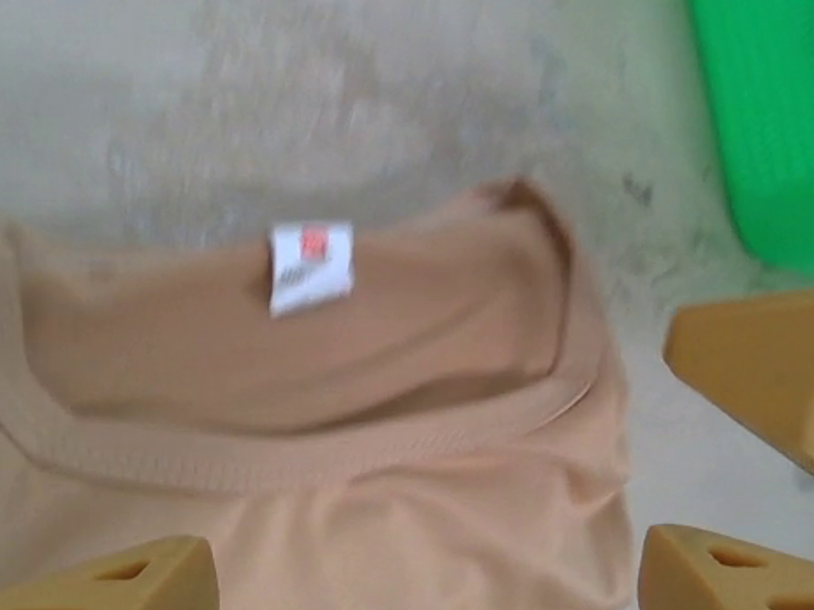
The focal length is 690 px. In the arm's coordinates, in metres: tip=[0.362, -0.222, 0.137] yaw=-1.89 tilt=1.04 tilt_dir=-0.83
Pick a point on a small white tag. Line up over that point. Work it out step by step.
Small white tag: at (312, 254)
Going straight down, the gripper lands at: (131, 573)
Error right in the picture ≈ 0.024 m
Error up in the picture ≈ 0.086 m
Picture right, in the arm's axes = (cos(yaw), sin(yaw)) = (cos(-1.89), sin(-1.89)) = (-0.314, -0.949)
Picture up, in the arm's axes = (-sin(yaw), cos(yaw)) = (0.949, -0.314)
Move = error right · picture right + error up · picture up = 0.024 · (-0.314, -0.949) + 0.086 · (0.949, -0.314) = (0.074, -0.050) m
Goal = tip + move = (0.362, -0.222) + (0.074, -0.050) = (0.436, -0.272) m
Length of the move = √(0.074² + (-0.050)²) = 0.089 m
Lined up before moving (within 0.02 m)? 0.089 ≥ 0.02, so no
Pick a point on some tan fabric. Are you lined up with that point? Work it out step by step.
Tan fabric: at (394, 459)
Going straight down, the gripper lands at: (131, 573)
Error right in the picture ≈ 0.060 m
Error up in the picture ≈ 0.032 m
Picture right, in the arm's axes = (cos(yaw), sin(yaw)) = (cos(-1.89), sin(-1.89)) = (-0.314, -0.949)
Picture up, in the arm's axes = (-sin(yaw), cos(yaw)) = (0.949, -0.314)
Move = error right · picture right + error up · picture up = 0.060 · (-0.314, -0.949) + 0.032 · (0.949, -0.314) = (0.012, -0.067) m
Goal = tip + move = (0.362, -0.222) + (0.012, -0.067) = (0.374, -0.289) m
Length of the move = √(0.012² + (-0.067)²) = 0.068 m
Lined up (within 0.02 m)? 0.068 ≥ 0.02, so no
